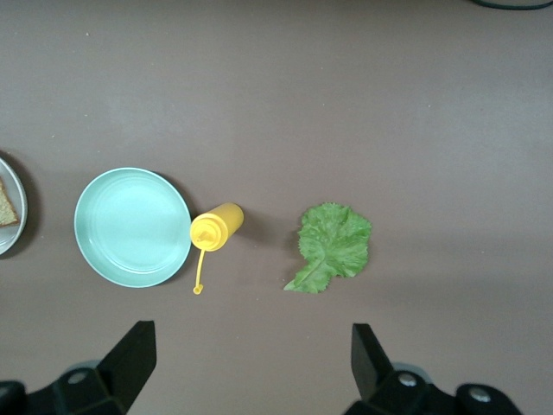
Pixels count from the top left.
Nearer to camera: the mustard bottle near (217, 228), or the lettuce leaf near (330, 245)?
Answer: The mustard bottle.
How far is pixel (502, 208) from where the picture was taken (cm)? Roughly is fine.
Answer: About 51 cm.
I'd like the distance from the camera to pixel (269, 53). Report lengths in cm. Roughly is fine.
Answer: About 51 cm.
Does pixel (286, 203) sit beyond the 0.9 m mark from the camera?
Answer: No.
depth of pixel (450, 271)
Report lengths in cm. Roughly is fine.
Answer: About 53 cm.
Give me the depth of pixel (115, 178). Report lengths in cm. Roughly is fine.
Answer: About 54 cm.
